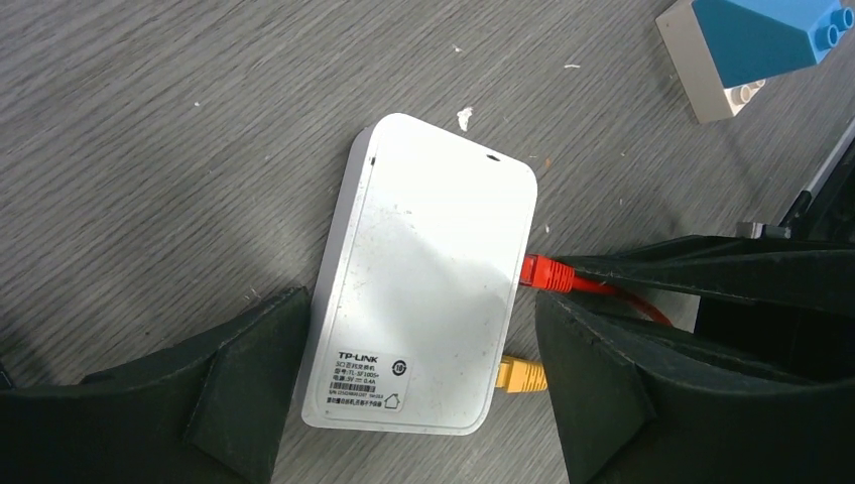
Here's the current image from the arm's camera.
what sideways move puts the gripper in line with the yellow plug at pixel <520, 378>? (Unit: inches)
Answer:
right: 1.6 inches
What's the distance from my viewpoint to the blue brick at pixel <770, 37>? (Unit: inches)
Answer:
7.5 inches
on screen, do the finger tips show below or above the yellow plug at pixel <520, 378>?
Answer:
above
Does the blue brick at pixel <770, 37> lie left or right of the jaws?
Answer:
right
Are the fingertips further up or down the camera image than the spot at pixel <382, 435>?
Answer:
up
